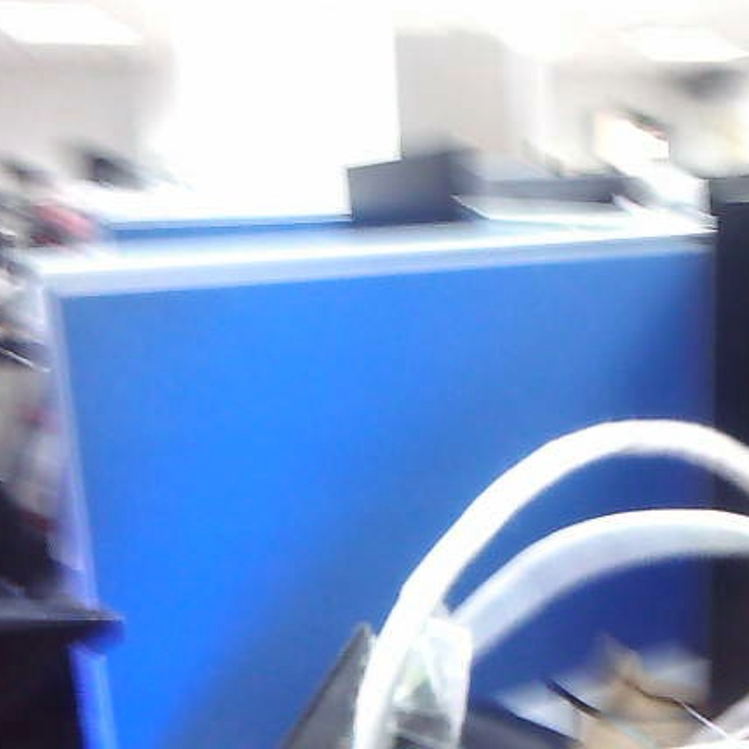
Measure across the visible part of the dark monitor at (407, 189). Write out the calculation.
True size ≈ 8.9 cm
Edges: (404, 158), (411, 221)
Apparent size = √((411 − 404)² + (221 − 158)²) = 63 px
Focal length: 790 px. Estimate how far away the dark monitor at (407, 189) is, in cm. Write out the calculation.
Distance from the camera = focal length × true size / apparent size = 790 × 8.9 / 63 = 111.6 cm
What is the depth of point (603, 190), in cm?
129.5
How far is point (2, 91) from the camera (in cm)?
535.5
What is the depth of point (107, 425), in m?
0.620
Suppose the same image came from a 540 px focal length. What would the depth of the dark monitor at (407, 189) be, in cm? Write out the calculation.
Distance from the camera = focal length × true size / apparent size = 540 × 8.9 / 63 = 76.3 cm
